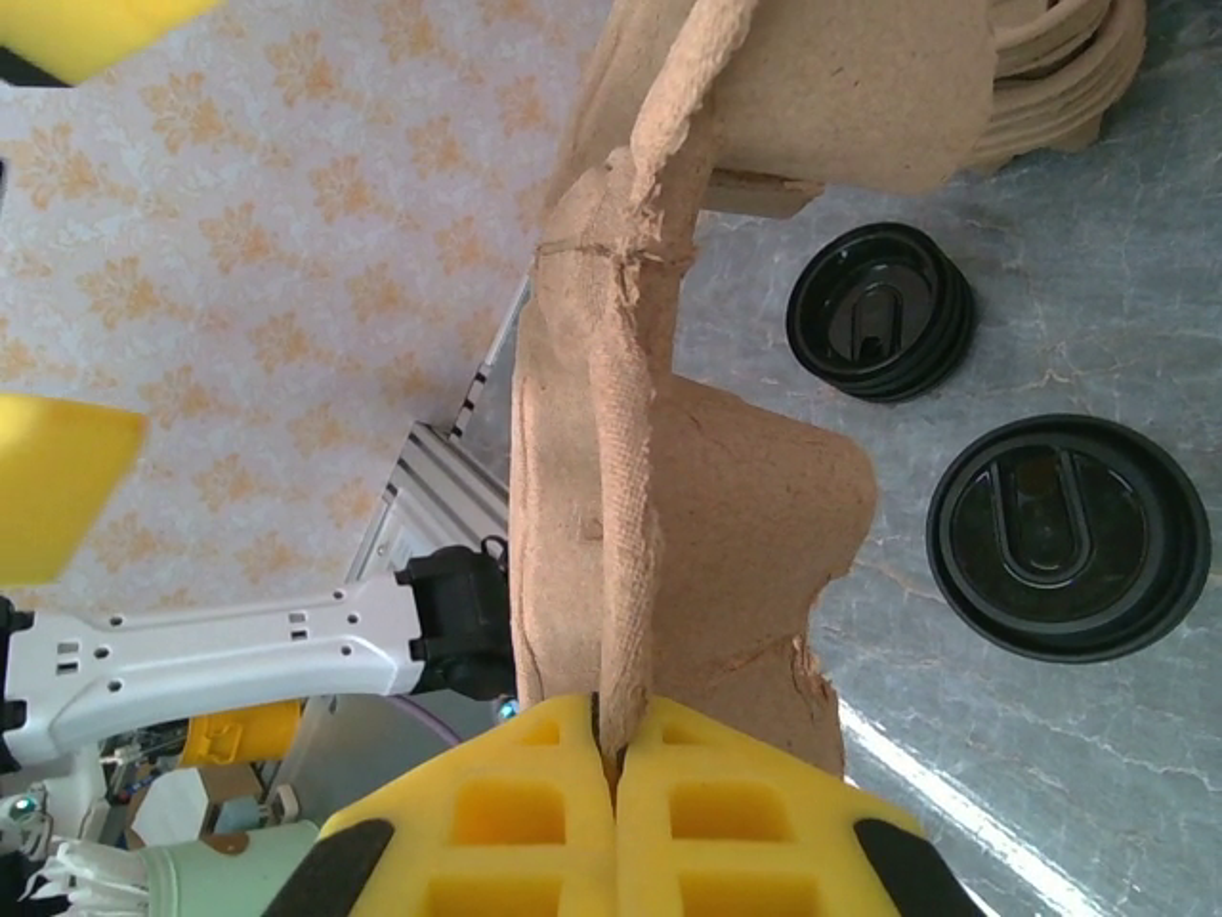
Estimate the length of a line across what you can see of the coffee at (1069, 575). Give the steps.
Real size ≈ 8.7 cm
Opposite edges: (1069, 415), (1069, 663)
Apparent size = 663 - 415 = 248 px
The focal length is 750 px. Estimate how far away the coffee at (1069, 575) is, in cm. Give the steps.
Distance from the camera = focal length × real size / apparent size = 750 × 8.7 / 248 = 26.3 cm
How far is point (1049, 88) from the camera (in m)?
0.320
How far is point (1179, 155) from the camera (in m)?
0.358
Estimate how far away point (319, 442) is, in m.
0.721
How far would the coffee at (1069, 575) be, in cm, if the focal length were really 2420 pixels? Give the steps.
Distance from the camera = focal length × real size / apparent size = 2420 × 8.7 / 248 = 84.9 cm
